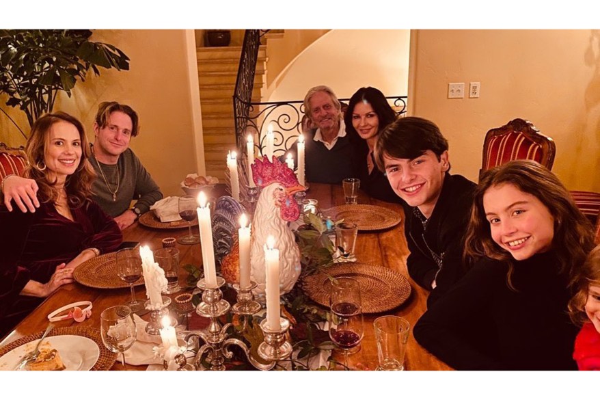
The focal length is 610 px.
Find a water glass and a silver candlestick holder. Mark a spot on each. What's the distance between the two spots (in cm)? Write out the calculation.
Water glass: pixel (391, 341), depth: about 134.9 cm
Silver candlestick holder: pixel (218, 331), depth: about 133.4 cm
Gap in the image plane: about 38.1 cm
Depth gap = 134.9 - 133.4 = 1.5 cm
Distance = sqrt(gap in the image plane^2 + depth gap^2) = sqrt(38.1^2 + 1.5^2) = 38.1 cm
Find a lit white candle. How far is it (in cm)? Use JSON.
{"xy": [206, 241], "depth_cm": 126.9}
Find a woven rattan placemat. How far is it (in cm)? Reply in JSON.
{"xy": [371, 286], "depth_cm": 172.7}
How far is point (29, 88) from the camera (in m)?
2.567
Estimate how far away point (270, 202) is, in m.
1.517
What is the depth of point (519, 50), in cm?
251.1
